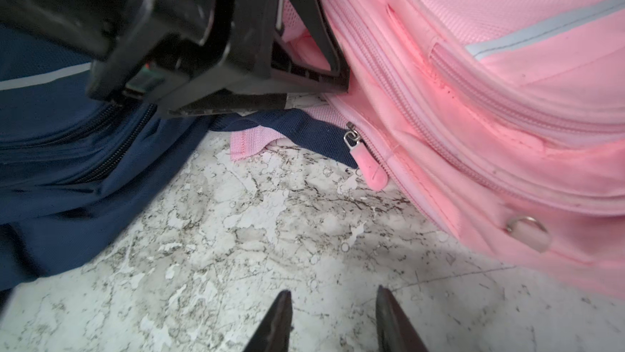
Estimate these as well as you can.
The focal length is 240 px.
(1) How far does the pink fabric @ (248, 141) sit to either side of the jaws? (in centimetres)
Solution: Left: 7.1 centimetres.
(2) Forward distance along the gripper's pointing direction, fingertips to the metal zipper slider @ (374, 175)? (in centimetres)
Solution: 7.4 centimetres.
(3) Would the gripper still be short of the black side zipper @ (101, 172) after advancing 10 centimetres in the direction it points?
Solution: No.
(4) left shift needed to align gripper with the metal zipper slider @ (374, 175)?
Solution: No.
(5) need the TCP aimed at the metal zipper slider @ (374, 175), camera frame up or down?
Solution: Up.
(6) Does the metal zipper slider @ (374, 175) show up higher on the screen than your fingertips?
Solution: Yes.
